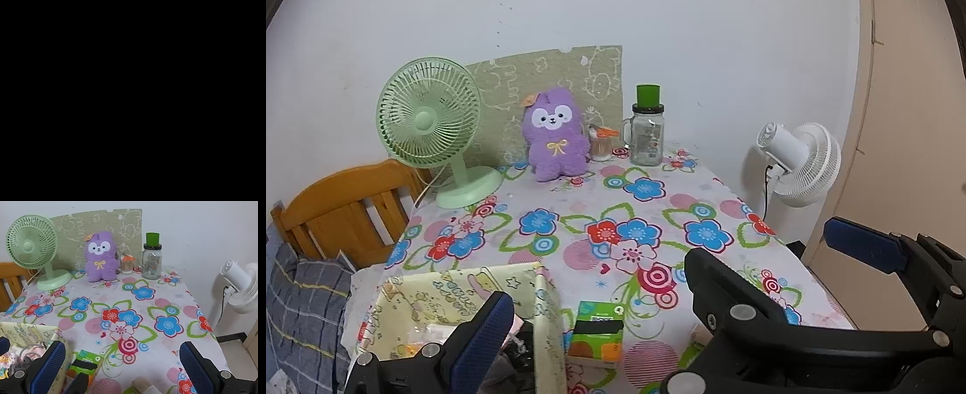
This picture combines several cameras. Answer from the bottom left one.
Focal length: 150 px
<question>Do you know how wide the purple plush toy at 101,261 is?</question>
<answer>~12.9 centimetres.</answer>
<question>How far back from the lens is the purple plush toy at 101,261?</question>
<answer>~59.1 centimetres.</answer>
